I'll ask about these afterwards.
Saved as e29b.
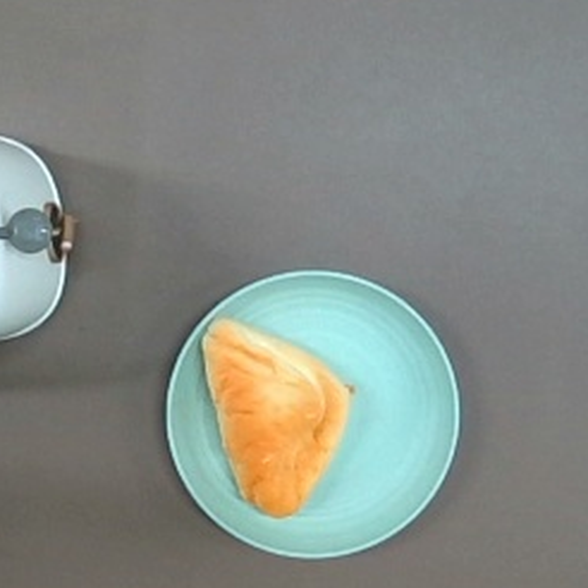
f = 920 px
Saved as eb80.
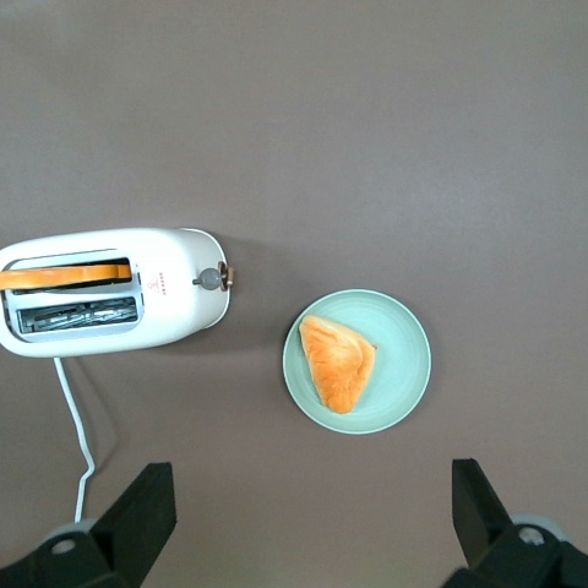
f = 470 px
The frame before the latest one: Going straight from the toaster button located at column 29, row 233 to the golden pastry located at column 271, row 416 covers eight inches.
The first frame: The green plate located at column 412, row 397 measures eight inches across.
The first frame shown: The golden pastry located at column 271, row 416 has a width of four inches.
